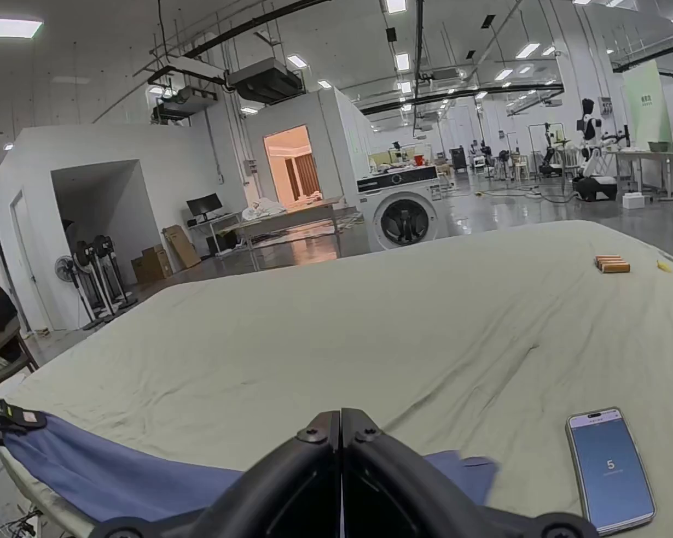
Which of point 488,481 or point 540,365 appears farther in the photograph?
point 540,365

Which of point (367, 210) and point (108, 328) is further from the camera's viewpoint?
point (367, 210)

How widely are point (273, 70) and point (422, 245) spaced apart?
19.111ft

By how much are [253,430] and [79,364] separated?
2.652 feet

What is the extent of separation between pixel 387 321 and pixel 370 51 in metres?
10.12

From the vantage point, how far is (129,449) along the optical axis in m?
0.39

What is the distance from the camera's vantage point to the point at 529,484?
0.22m

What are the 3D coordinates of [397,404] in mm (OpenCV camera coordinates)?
(84, 188, 400)

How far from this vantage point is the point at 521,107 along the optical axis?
6.72 meters

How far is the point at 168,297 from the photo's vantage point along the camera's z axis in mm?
1298

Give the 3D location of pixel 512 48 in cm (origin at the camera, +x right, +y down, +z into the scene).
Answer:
(488.6, -629.5, 640.9)

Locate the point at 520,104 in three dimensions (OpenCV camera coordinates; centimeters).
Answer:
(505.7, -463.1, 690.8)

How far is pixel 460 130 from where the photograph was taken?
7567mm

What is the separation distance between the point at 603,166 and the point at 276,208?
484.4 cm

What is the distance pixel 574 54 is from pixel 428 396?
25.969 ft

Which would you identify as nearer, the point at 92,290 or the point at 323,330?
the point at 323,330

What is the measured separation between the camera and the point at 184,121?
6.45 meters

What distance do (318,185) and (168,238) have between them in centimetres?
366.2

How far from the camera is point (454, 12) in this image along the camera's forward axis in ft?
21.32

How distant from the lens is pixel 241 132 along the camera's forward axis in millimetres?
6931

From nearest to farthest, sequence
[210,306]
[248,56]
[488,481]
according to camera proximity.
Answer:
[488,481], [210,306], [248,56]

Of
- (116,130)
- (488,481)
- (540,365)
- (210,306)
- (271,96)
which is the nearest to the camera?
(488,481)

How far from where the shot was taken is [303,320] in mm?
752
